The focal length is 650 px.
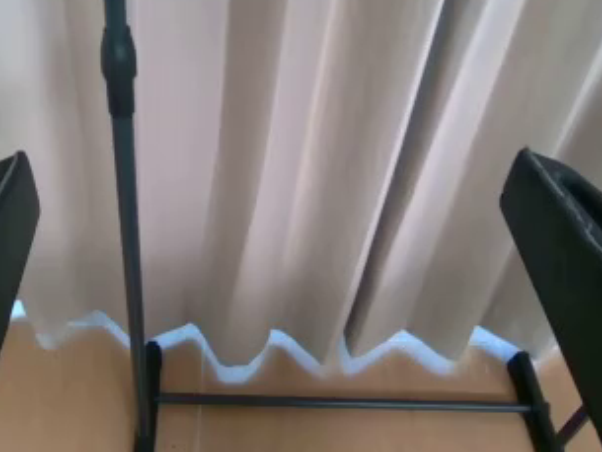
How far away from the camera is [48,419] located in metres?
1.206

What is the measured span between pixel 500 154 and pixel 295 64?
1.193ft

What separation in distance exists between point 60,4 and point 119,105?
0.294 m

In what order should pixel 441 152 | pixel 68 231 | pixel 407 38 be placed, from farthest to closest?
pixel 68 231, pixel 441 152, pixel 407 38

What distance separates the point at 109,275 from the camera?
4.015 feet

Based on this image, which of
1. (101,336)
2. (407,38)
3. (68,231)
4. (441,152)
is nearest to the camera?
(407,38)

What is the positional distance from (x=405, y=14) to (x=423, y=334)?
29.97 inches

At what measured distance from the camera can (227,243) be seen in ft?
3.594

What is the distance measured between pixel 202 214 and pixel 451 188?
41.1 cm

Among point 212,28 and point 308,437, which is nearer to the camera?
point 212,28

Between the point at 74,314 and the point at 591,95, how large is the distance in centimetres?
102.9

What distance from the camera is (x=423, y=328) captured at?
1.369 meters

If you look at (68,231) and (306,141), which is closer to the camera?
(306,141)

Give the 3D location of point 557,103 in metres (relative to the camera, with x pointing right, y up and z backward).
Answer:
(0.345, 0.168, -0.914)

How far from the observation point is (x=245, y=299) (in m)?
1.189

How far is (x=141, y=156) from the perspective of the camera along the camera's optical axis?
962 millimetres

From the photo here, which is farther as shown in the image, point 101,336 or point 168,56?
point 101,336

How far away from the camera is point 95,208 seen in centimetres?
109.4

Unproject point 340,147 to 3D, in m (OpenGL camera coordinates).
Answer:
(0.057, 0.121, -0.992)

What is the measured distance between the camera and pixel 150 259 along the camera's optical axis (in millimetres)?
1151

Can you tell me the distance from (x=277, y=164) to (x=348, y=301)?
343 millimetres

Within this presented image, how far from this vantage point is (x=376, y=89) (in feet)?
2.925

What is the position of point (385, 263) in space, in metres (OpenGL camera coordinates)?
(0.138, -0.061, -1.114)
